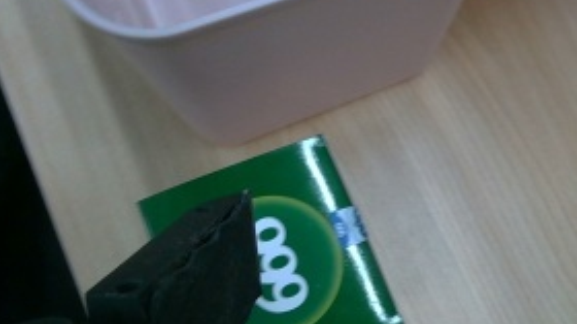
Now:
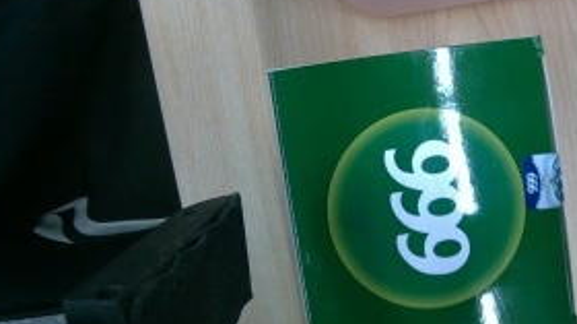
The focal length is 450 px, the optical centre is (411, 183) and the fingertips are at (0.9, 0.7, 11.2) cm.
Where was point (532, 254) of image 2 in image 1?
[354, 279]
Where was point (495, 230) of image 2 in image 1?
[322, 268]
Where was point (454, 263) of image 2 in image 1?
[298, 299]
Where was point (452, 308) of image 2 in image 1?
out of view
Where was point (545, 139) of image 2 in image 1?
[344, 198]
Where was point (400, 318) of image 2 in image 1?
out of view
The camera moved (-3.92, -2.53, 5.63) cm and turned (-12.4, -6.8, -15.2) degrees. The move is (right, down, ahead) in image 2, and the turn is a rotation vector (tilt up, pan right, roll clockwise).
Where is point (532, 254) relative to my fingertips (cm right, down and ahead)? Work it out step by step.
Same point in image 1: (354, 279)
Lens distortion: small
Corrected for the turn = (354, 279) rotated by (12.4, 6.8, 15.2) degrees = (398, 170)
Disparity in x = 398 - 532 = -134 px
Pixels from centre = 398 - 411 = -13 px
Depth = (focal length × move right - pixels from centre × move ahead) / disparity = (450 × (-3.92) - (-13) × 5.63) / (-134) = (-1764 - (-73.19)) / (-134) = -1690.81 / (-134) = 12.6 cm
Right of the camera = (x - centre x) × depth / focal length = (532 - 411) × 12.6 / 450 = 3.4 cm
Down from the camera = (y - centre y) × depth / focal length = (254 - 183) × 12.6 / 450 = 2.0 cm
Offset = (right, down, depth) - fingertips = (3.4, 2.0, 12.6) - (0.9, 0.7, 11.2) = (2.5, 1.3, 1.4) cm
If I closed now, would that point be between the fingertips? maybe
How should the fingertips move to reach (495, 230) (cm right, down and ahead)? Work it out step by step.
Same point in image 1: (322, 268)
Lens distortion: small
Corrected for the turn = (322, 268) rotated by (12.4, 6.8, 15.2) degrees = (371, 152)
Disparity in x = 371 - 495 = -124 px
Pixels from centre = 371 - 411 = -40 px
Depth = (focal length × move right - pixels from centre × move ahead) / disparity = (450 × (-3.92) - (-40) × 5.63) / (-124) = (-1764 - (-225.2)) / (-124) = -1538.8 / (-124) = 12.4 cm
Right of the camera = (x - centre x) × depth / focal length = (495 - 411) × 12.4 / 450 = 2.3 cm
Down from the camera = (y - centre y) × depth / focal length = (230 - 183) × 12.4 / 450 = 1.3 cm
Offset = (right, down, depth) - fingertips = (2.3, 1.3, 12.4) - (0.9, 0.7, 11.2) = (1.4, 0.6, 1.2) cm
If I closed now, would that point be between the fingertips? maybe
